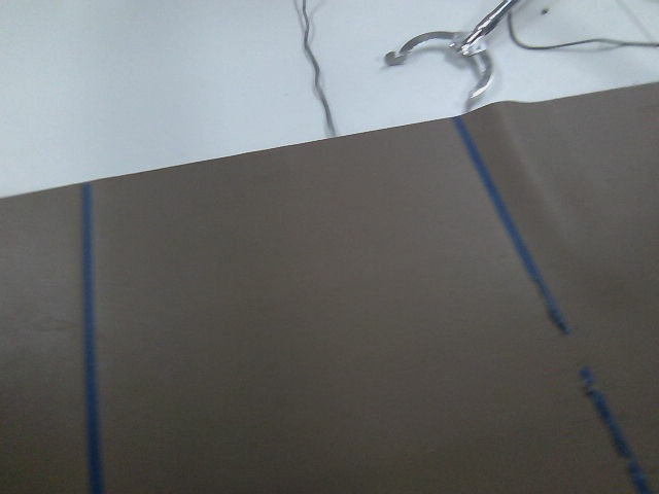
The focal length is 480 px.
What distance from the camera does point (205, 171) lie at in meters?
0.50

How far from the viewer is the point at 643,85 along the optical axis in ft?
1.76

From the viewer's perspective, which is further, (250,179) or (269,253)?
(250,179)

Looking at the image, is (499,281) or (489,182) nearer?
(499,281)

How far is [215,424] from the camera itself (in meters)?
0.38

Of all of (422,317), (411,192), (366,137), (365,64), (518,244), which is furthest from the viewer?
(365,64)

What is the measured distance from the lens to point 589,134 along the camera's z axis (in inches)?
19.91

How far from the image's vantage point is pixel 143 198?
0.48m

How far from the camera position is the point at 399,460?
366 millimetres

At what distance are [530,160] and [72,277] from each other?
18.22 inches

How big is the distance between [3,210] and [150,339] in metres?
0.22

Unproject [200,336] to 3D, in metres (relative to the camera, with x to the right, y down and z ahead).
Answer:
(-0.112, 0.075, 0.415)

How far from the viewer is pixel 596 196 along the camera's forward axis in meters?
0.47

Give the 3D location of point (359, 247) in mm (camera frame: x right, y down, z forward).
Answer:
(28, -2, 450)

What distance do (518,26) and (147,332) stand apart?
65.7 cm

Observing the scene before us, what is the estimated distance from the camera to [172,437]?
1.242 feet

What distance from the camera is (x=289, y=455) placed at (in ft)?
1.22

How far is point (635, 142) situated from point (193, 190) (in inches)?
18.17

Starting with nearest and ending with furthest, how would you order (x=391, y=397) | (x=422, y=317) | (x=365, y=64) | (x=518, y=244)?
(x=391, y=397), (x=422, y=317), (x=518, y=244), (x=365, y=64)

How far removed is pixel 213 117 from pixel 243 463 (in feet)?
1.33

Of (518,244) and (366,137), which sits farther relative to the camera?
(366,137)

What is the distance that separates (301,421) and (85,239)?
0.27 m

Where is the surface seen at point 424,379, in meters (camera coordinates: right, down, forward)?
(0.078, 0.106, 0.393)
